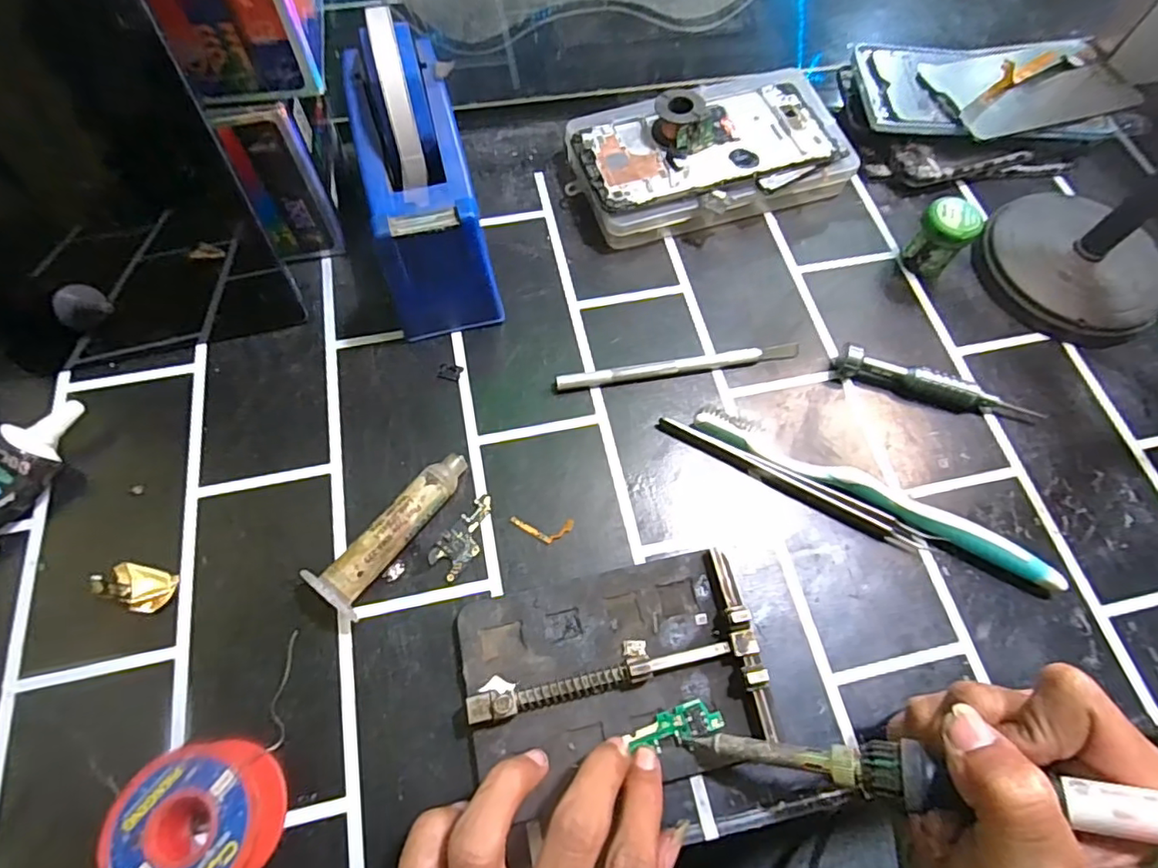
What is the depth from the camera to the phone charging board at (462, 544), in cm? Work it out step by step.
Opposite edges: (490, 496), (430, 565)
Physical size parallel to the image plane ≈ 4.5 cm
Size in pixels = √((490 − 430)² + (565 − 496)²) = 91 px
Focal length ≈ 580 px
Distance = focal length × physical size ÷ size in pixels = 580 × 4.5 ÷ 91 = 28.7 cm
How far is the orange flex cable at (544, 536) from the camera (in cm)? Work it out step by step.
Opposite edges: (509, 520), (574, 523)
Physical size parallel to the image plane ≈ 3.2 cm
Size in pixels = √((574 − 509)² + (523 − 520)²) = 65 px
Distance = focal length × physical size ÷ size in pixels = 580 × 3.2 ÷ 65 = 28.6 cm
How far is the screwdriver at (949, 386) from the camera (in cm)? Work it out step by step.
Opposite edges: (836, 357), (1034, 422)
Physical size parallel to the image plane ≈ 11.5 cm
Size in pixels = √((1034 − 836)² + (422 − 357)²) = 208 px
Distance = focal length × physical size ÷ size in pixels = 580 × 11.5 ÷ 208 = 32.1 cm
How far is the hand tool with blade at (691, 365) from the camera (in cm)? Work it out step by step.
Opposite edges: (553, 385), (798, 350)
Physical size parallel to the image plane ≈ 13.9 cm
Size in pixels = √((798 − 553)² + (385 − 350)²) = 247 px
Distance = focal length × physical size ÷ size in pixels = 580 × 13.9 ÷ 247 = 32.6 cm
